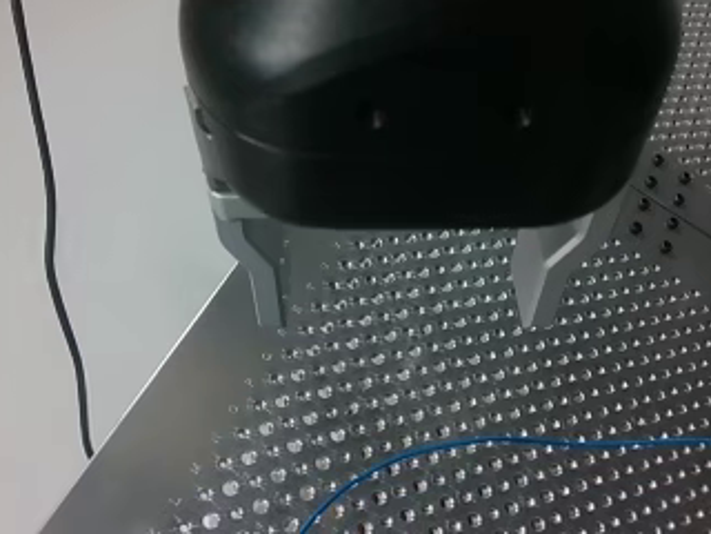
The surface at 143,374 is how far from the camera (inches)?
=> It's 15.6 in away.
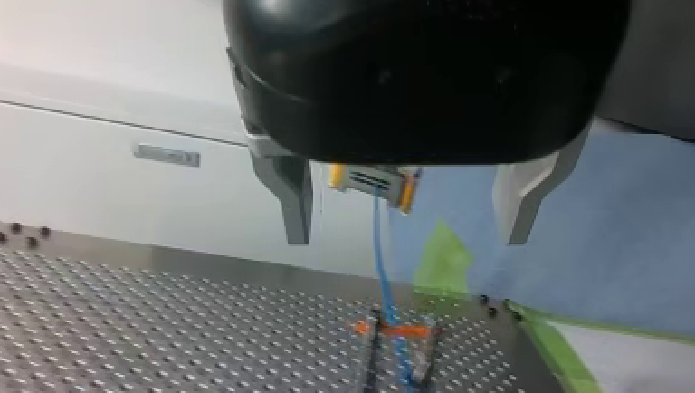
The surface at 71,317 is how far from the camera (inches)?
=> It's 18.3 in away.
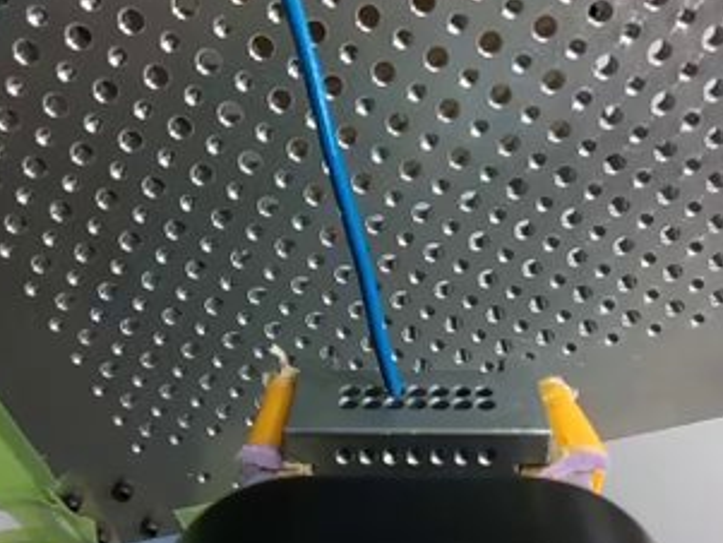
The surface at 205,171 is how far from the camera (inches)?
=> It's 11.6 in away.
